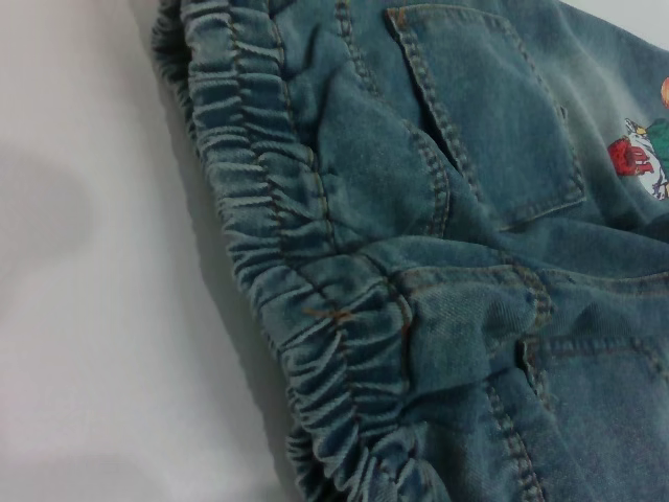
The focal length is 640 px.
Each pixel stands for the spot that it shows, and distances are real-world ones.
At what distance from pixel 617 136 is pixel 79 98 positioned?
0.368m

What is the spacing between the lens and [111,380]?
235 mm

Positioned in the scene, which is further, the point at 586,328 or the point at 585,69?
the point at 585,69

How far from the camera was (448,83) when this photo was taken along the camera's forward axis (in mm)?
363

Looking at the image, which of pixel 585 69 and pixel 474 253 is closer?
pixel 474 253

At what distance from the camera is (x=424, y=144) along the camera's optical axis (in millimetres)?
321

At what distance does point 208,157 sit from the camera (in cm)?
27.2

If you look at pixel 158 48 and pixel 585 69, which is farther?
pixel 585 69

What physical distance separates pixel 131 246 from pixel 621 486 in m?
0.258

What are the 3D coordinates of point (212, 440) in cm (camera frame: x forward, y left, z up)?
(24.8, 4.4, -7.2)

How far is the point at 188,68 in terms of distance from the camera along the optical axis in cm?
29.1

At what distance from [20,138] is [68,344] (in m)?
0.082

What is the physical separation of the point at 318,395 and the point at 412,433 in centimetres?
4.8

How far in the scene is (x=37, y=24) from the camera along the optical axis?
0.875 ft

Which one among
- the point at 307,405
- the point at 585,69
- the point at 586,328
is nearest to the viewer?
the point at 307,405

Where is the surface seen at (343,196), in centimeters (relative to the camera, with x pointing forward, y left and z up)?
(29.3, -0.8, 2.7)

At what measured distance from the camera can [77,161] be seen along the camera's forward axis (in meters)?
0.255

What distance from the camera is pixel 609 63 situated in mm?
506

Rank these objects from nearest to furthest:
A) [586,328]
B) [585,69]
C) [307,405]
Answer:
[307,405] < [586,328] < [585,69]

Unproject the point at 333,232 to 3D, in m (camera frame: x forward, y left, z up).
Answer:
(0.284, -0.004, 0.010)

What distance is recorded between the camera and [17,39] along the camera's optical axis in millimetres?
260

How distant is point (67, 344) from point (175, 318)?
41 millimetres

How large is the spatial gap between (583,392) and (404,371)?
0.391 ft
